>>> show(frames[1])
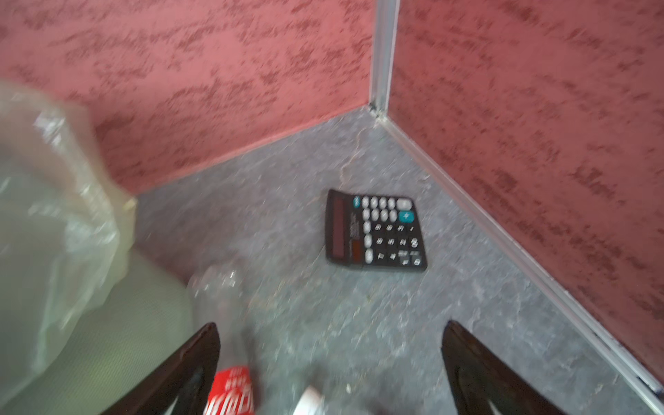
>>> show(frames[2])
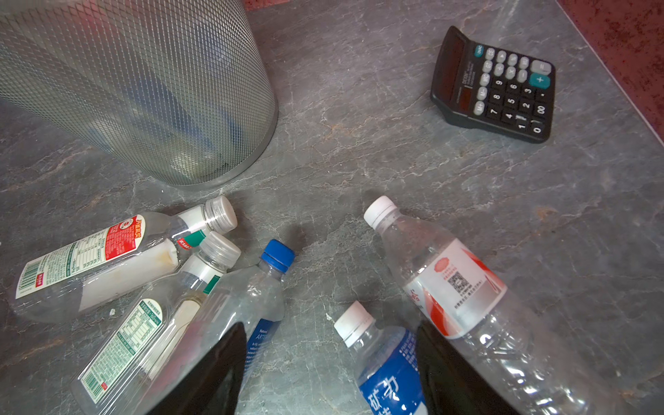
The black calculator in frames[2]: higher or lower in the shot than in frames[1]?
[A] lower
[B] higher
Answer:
[B]
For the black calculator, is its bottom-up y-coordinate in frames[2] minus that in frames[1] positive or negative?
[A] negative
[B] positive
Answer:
[B]
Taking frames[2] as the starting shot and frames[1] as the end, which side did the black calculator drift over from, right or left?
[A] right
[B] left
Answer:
[A]
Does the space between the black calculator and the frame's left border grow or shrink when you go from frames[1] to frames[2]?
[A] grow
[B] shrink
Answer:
[A]
